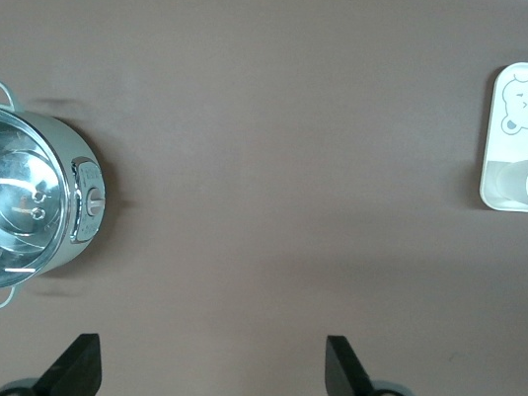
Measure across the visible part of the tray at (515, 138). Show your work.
Actual size ≈ 22.4 cm
Opposite edges: (514, 63), (514, 211)
Apparent size = 211 - 63 = 148 px
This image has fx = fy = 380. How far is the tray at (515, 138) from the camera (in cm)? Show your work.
Depth = focal length · actual size / apparent size = 380 · 22.4 / 148 = 57.5 cm
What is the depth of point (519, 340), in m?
0.622
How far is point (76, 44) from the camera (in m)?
0.597
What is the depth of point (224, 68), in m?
0.592
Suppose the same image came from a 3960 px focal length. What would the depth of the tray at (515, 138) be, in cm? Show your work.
Depth = focal length · actual size / apparent size = 3960 · 22.4 / 148 = 599.4 cm
